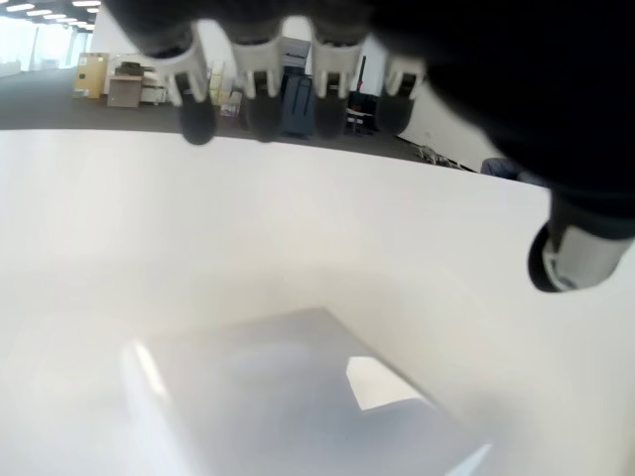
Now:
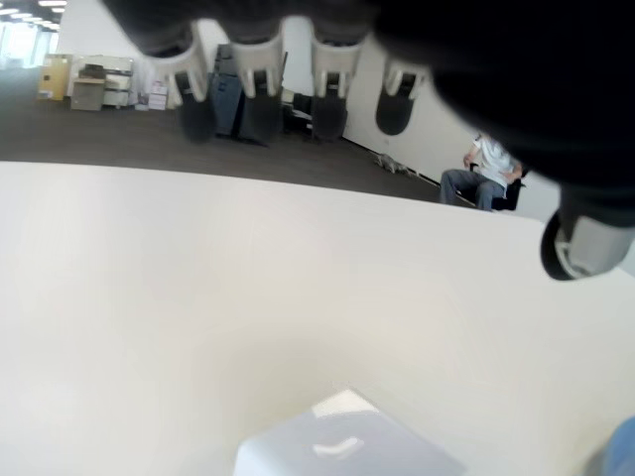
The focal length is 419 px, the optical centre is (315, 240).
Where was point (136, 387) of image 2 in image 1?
[62, 313]
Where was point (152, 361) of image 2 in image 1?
[92, 289]
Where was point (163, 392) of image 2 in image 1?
[90, 320]
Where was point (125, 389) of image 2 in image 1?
[50, 314]
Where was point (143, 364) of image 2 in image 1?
[80, 291]
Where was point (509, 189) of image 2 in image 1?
hidden
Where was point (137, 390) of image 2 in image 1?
[62, 315]
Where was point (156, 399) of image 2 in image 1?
[79, 326]
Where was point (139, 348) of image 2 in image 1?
[83, 276]
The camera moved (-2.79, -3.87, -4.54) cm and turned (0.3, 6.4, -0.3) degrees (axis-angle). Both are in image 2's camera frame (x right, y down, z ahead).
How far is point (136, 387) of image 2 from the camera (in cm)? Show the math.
Match in image 1: (62, 313)
Lens distortion: too large to triangulate
Depth ≈ 16.3 cm
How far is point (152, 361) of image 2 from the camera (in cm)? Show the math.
Match in image 1: (92, 289)
Lens distortion: too large to triangulate
Depth ≈ 18.3 cm
